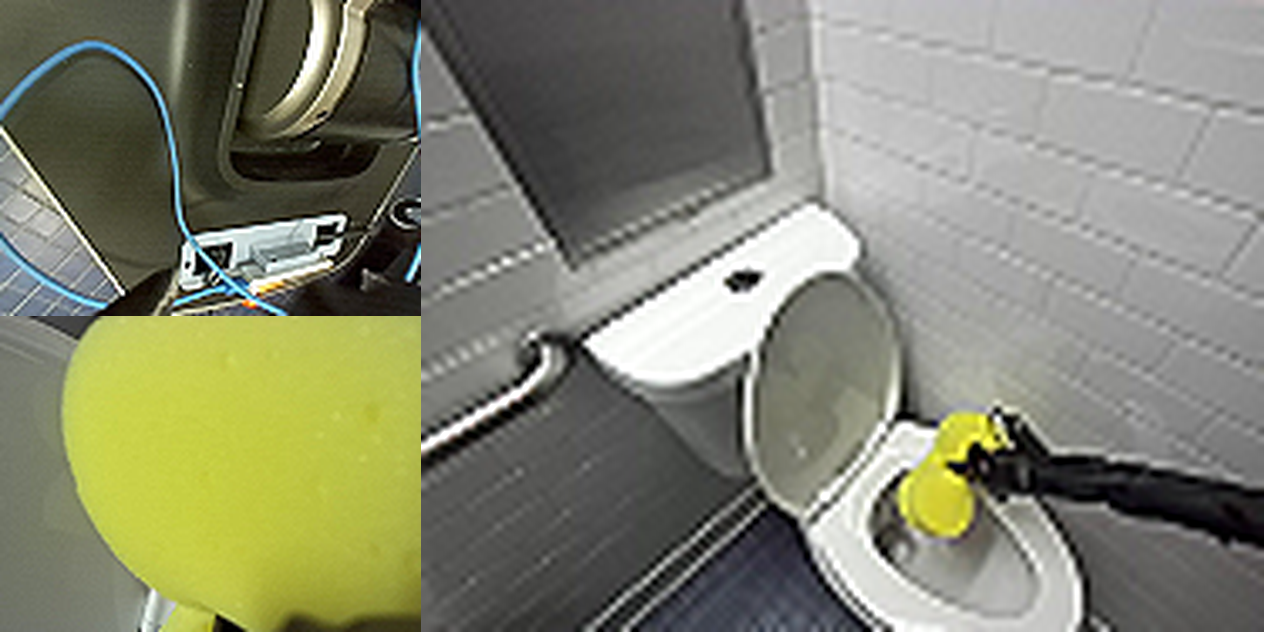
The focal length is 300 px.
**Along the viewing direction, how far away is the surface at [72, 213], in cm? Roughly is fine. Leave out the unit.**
20

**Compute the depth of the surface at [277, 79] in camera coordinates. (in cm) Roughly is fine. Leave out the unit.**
19

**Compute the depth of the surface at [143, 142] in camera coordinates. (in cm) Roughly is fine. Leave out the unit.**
21

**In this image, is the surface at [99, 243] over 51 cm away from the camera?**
No.

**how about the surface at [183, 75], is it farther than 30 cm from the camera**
No.

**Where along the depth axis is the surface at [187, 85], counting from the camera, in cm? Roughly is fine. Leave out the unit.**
22

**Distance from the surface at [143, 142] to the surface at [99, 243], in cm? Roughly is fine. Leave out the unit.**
8

